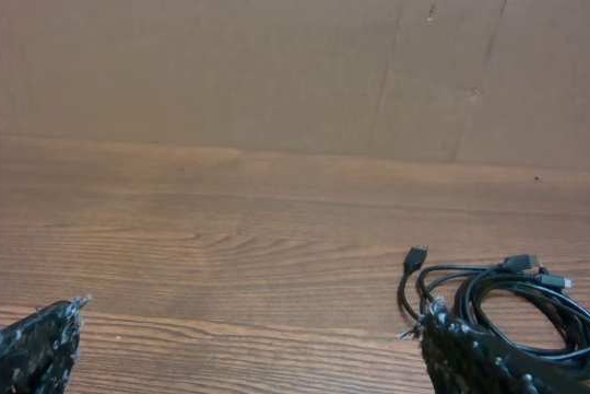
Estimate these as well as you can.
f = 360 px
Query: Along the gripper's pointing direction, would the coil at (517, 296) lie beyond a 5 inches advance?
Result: yes
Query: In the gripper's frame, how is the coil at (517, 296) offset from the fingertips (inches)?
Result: right: 10.0 inches / down: 6.4 inches / forward: 7.6 inches
